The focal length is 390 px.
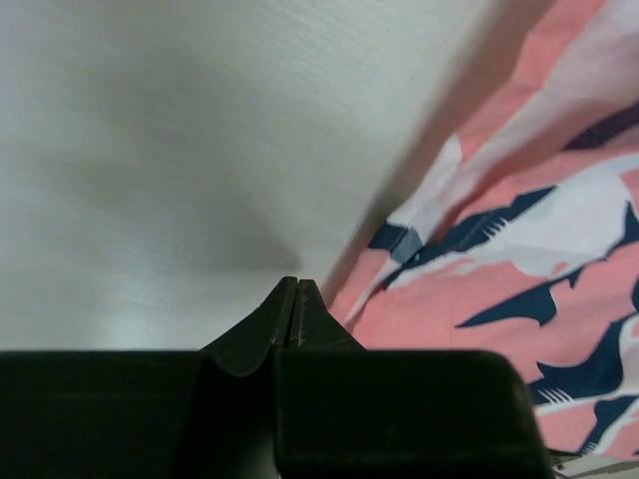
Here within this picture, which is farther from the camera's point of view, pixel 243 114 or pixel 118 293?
pixel 118 293

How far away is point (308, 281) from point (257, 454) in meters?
0.08

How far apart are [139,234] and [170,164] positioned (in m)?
0.03

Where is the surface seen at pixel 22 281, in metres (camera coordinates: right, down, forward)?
(-0.106, 0.014, 0.141)

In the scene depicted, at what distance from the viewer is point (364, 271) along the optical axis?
0.492 ft

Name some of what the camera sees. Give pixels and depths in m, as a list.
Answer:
- cloth (519, 230): 0.142 m

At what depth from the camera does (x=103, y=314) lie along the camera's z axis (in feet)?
0.53

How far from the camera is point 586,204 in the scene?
140 mm

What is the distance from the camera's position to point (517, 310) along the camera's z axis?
0.19 metres

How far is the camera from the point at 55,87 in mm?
92

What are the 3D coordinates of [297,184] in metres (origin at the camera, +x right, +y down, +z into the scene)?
(-0.005, -0.018, 0.123)

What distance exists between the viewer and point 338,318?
0.17 meters

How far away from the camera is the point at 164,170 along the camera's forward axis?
11.3 centimetres

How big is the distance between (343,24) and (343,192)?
51mm

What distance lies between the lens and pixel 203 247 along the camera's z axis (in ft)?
0.46

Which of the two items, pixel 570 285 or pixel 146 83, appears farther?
pixel 570 285

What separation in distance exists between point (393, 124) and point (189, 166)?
60 millimetres
